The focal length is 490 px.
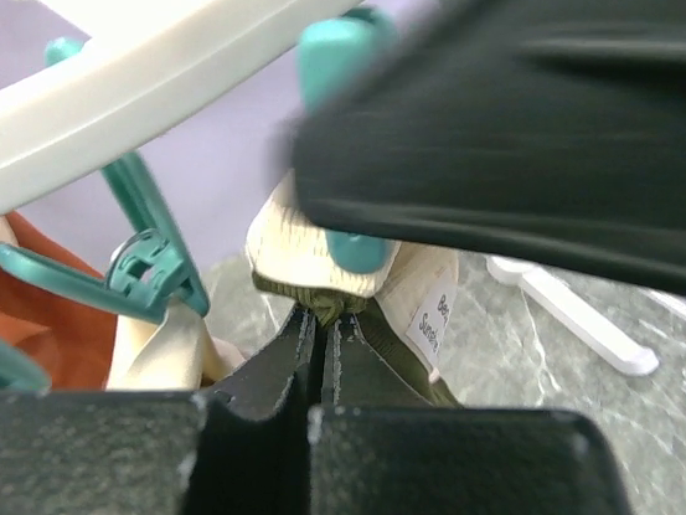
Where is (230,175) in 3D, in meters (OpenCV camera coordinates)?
(-0.135, -0.098, 0.581)

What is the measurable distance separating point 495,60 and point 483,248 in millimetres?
22

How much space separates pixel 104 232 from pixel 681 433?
609mm

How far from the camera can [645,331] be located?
0.532 m

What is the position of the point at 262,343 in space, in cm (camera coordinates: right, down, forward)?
(-9.0, 9.6, 54.7)

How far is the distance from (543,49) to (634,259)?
2.5cm

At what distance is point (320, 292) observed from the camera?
0.409 ft

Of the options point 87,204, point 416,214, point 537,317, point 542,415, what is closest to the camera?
point 542,415

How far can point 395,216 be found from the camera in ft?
0.200

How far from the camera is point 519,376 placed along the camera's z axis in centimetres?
50.3

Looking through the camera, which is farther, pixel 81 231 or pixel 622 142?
pixel 81 231

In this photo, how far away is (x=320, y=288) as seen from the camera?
12.3 cm

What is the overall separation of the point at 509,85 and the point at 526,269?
557 millimetres

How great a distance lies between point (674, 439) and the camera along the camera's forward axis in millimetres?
451

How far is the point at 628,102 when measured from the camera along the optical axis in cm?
5.2

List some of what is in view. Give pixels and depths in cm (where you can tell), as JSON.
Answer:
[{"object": "teal clothespin", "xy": [347, 248]}, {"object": "small label", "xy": [433, 314], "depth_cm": 16.1}]

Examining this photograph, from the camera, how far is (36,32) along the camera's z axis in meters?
0.387

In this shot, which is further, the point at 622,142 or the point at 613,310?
the point at 613,310
